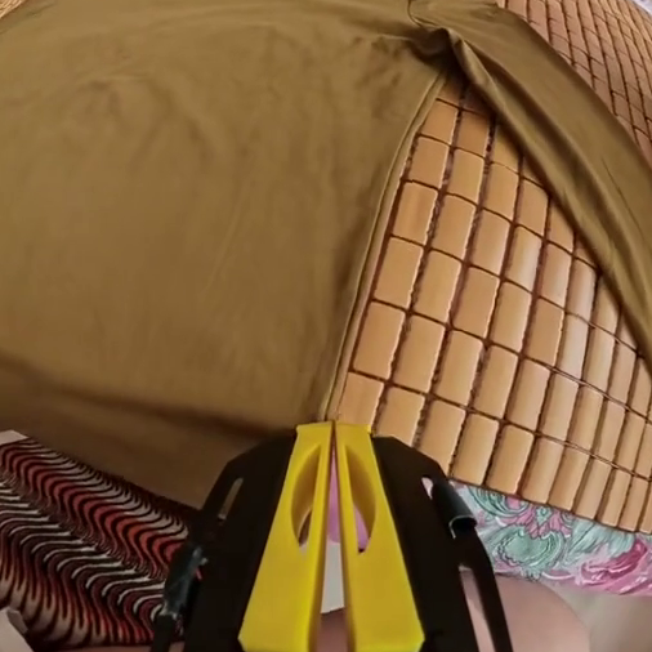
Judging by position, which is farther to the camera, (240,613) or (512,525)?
(512,525)

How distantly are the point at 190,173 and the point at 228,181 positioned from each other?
26mm

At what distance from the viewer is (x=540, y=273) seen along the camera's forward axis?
21.4 cm

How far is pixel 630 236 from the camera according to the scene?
0.220 m

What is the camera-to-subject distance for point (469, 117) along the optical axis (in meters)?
0.236

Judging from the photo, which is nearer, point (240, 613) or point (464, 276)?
point (240, 613)

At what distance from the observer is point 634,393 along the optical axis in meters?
0.203

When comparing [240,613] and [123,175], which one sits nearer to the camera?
[240,613]

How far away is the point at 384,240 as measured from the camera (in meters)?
0.213

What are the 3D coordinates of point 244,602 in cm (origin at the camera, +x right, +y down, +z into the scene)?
(-1.6, 5.1, 5.3)

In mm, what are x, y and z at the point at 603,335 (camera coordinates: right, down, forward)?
(191, -5, 209)

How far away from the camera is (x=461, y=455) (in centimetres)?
19.2

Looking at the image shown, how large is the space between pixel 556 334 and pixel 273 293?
176 mm

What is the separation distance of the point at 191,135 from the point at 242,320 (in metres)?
0.132

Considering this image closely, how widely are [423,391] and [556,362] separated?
9.3cm

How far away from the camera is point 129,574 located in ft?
0.744

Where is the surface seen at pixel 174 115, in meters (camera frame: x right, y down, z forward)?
(-0.101, -0.150, 0.223)

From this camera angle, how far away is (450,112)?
23.6 cm

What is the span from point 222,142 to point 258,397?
16.4 centimetres

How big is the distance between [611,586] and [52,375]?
46.6cm

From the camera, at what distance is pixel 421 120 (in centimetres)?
22.8
